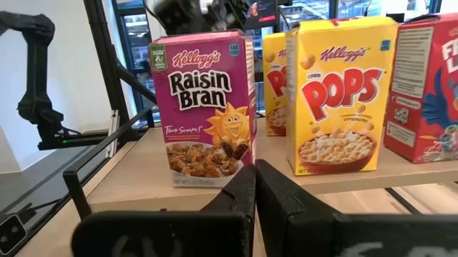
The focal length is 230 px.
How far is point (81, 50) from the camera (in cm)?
282.3
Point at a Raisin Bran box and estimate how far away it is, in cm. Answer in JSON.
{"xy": [204, 107], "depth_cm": 17.9}
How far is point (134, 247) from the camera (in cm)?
3.7
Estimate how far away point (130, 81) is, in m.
0.712
